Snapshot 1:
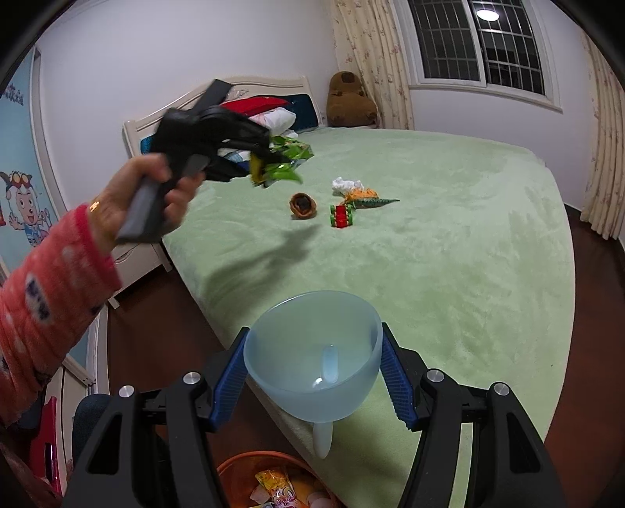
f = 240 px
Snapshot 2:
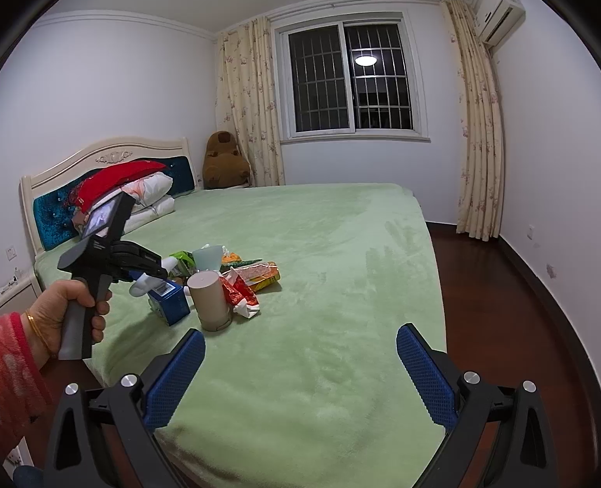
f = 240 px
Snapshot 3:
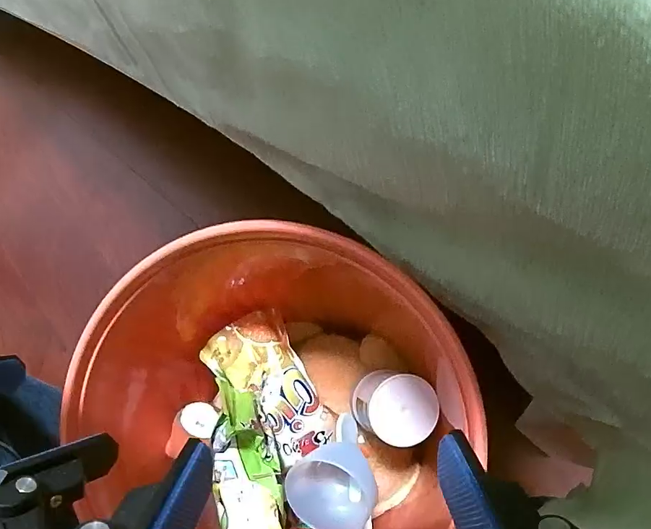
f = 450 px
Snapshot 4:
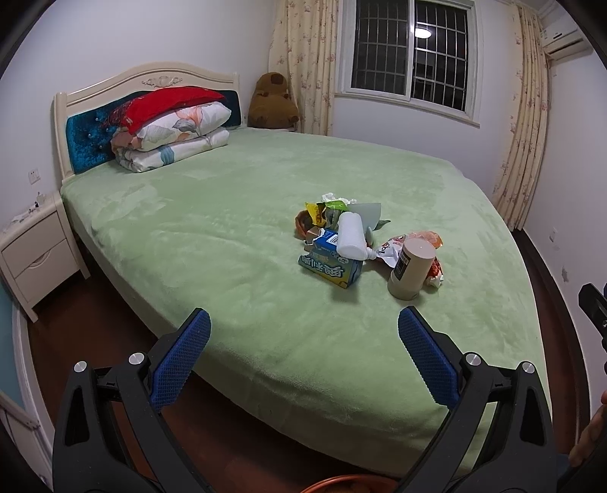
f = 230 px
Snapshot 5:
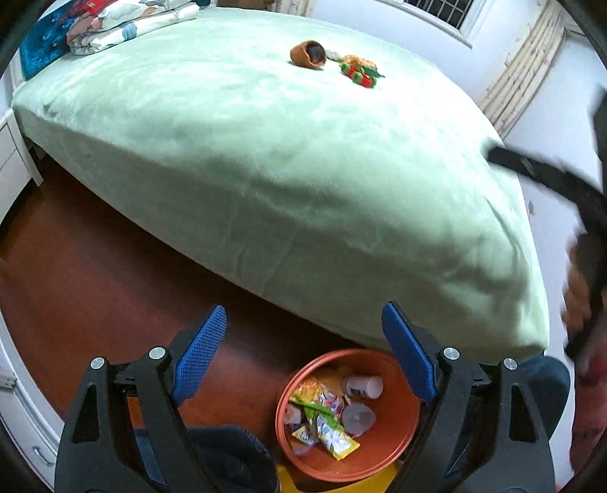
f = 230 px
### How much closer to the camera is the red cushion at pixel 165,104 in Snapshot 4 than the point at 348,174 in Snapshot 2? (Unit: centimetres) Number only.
147.1

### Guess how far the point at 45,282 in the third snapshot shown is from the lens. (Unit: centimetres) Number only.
58.8

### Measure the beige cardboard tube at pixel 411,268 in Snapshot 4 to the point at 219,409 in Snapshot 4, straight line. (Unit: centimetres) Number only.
66.4

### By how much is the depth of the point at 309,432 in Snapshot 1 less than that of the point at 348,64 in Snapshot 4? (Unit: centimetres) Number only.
176.6

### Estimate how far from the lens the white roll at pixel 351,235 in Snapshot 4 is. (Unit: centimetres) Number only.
29.1

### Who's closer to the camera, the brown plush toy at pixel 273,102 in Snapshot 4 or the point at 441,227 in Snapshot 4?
point at 441,227 in Snapshot 4

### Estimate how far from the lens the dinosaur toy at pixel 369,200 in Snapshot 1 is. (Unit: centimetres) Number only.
45.4

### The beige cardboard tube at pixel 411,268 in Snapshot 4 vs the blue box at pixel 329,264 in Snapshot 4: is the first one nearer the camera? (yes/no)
Yes.

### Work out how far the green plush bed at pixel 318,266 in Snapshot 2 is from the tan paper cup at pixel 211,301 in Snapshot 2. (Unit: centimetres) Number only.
24.4

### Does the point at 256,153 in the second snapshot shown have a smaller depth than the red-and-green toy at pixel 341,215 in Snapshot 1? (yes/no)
No.

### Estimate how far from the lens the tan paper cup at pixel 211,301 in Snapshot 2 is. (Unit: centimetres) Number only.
29.4

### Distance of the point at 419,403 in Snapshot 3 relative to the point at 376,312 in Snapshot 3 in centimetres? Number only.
6.7

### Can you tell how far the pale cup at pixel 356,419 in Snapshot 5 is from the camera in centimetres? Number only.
34.8

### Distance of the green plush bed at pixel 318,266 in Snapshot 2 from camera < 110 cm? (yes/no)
Yes.

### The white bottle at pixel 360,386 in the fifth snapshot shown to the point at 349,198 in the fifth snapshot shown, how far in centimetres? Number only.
37.3

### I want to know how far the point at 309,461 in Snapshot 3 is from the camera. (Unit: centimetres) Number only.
27.0

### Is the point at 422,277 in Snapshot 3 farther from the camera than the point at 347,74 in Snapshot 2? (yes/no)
No.

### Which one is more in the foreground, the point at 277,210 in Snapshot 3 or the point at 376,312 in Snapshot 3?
point at 376,312 in Snapshot 3

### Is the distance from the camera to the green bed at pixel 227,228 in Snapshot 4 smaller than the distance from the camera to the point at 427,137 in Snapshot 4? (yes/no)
Yes.

